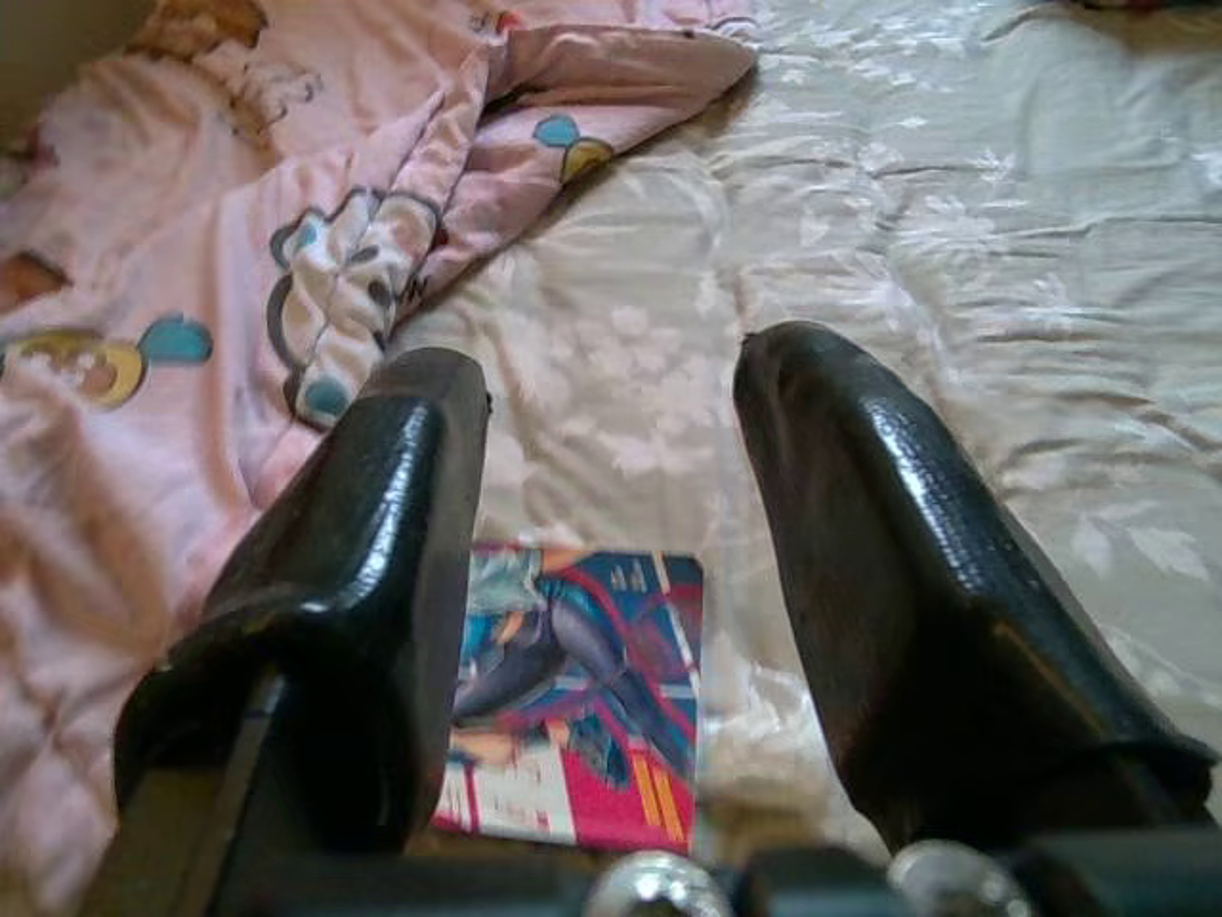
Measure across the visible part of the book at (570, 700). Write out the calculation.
True size ~ 14.3 cm
Endpoints: (562, 842), (579, 550)
Size in pixels = sqrt((579 - 562)**2 + (842 - 550)**2) = 292 px
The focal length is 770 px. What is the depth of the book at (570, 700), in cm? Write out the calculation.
Depth = focal length * true size / size in pixels = 770 * 14.3 / 292 = 37.7 cm
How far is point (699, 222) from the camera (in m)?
0.625
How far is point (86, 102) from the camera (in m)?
0.727
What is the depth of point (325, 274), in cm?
51.3
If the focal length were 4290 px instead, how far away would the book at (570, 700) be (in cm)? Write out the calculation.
Depth = focal length * true size / size in pixels = 4290 * 14.3 / 292 = 210.1 cm
